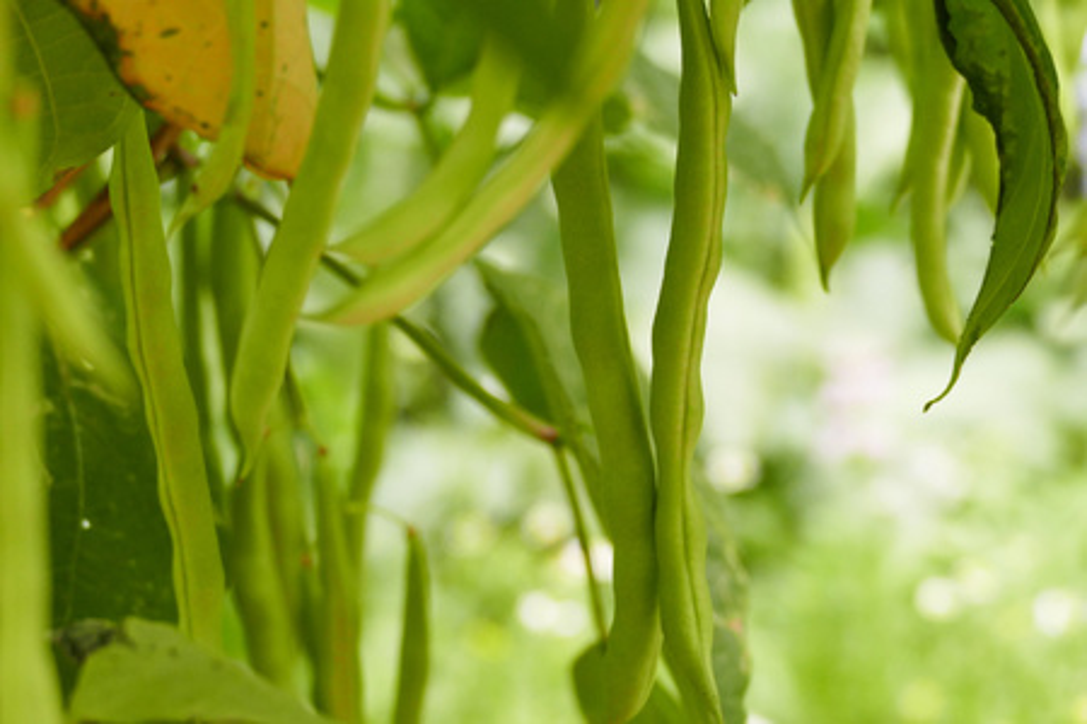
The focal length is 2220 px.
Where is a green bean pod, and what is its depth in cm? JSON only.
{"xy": [167, 387], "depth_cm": 60.9}
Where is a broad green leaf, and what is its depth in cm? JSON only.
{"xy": [102, 503], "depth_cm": 74.1}
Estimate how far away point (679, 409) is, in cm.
61.4
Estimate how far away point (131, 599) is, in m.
0.729
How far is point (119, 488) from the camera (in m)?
0.741
